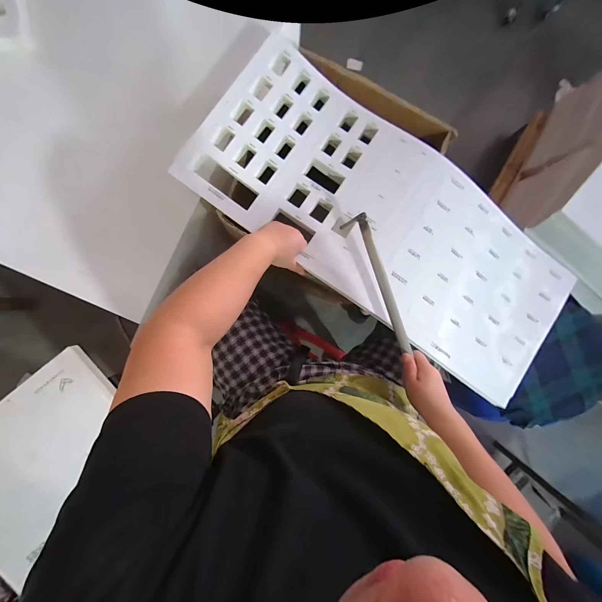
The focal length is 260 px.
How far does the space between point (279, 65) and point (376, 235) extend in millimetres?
393

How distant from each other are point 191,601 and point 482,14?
212.7 centimetres

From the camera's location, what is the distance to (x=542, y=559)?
194mm

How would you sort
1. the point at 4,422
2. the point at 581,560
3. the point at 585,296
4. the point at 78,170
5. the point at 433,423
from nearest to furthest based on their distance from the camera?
the point at 433,423, the point at 4,422, the point at 78,170, the point at 585,296, the point at 581,560

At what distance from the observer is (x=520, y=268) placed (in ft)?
1.932

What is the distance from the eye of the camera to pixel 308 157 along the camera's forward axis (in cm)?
53.2

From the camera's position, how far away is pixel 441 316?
1.793 feet

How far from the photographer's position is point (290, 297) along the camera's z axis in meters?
1.042

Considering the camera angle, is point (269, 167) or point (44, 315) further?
point (44, 315)

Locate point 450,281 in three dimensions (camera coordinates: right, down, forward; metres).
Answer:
(0.313, -0.041, 0.546)

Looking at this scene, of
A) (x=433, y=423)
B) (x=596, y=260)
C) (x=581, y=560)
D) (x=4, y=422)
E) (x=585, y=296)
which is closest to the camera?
(x=433, y=423)

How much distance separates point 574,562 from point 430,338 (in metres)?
1.318

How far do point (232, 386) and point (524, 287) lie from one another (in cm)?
68.7

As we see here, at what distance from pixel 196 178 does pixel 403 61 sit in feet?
5.699

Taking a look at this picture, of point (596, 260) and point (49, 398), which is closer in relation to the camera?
point (49, 398)

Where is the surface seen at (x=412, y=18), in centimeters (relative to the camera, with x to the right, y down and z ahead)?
(60.1, -151.6, 139.8)

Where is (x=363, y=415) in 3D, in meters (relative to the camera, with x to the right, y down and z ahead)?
(0.066, 0.120, 0.275)

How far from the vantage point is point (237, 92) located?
1.651ft

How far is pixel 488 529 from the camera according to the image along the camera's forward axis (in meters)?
0.206

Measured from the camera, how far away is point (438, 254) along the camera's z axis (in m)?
0.541

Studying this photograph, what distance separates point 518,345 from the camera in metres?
0.595

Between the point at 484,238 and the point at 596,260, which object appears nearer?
the point at 484,238

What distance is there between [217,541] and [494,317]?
2.124 feet
